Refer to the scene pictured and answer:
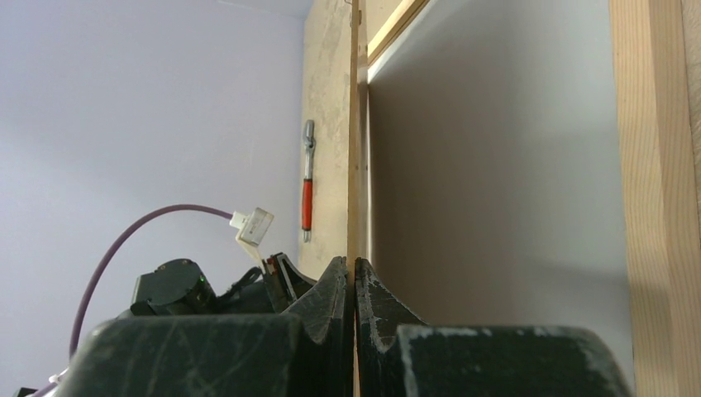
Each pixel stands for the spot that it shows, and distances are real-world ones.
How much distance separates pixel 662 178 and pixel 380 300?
13.5 centimetres

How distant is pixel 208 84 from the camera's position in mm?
817

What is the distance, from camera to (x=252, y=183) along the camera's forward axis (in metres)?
0.85

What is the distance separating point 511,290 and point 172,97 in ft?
2.68

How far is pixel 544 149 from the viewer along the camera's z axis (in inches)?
7.93

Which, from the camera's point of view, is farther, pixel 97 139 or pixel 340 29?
pixel 97 139

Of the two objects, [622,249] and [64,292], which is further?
[64,292]

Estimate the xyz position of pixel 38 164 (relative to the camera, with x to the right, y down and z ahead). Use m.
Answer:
(-0.641, -0.079, 0.713)

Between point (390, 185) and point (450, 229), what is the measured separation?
11.8 cm

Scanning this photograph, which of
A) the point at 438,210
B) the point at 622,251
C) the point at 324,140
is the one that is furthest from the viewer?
the point at 324,140

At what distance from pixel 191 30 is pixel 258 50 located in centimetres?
14.9

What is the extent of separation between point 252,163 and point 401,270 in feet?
1.95

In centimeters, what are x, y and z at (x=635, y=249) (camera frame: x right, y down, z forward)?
(12.1, 2.0, 15.4)

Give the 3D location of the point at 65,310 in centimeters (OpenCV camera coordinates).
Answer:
(-60.3, 22.1, 73.3)

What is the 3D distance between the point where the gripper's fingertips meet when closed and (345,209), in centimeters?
38.7

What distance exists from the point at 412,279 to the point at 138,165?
697 millimetres

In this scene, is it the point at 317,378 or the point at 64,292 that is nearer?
the point at 317,378

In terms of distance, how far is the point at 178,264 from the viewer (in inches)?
14.67

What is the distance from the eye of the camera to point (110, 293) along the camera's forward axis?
0.76 meters

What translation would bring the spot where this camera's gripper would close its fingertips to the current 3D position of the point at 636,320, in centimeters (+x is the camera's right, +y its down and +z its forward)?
(12.3, 2.5, 0.5)

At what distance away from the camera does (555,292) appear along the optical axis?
19.2 centimetres

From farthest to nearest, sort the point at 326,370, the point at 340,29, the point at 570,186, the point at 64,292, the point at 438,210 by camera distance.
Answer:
the point at 64,292 → the point at 340,29 → the point at 438,210 → the point at 570,186 → the point at 326,370

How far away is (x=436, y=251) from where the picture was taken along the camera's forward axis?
30.4 cm

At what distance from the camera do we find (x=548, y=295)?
0.646 feet

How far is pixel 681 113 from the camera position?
14.0 cm

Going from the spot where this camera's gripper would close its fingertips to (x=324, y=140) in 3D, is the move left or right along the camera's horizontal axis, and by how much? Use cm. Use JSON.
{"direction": "left", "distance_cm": 5.9}

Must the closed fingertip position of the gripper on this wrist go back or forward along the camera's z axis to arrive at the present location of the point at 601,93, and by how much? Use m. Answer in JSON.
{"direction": "forward", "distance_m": 0.023}
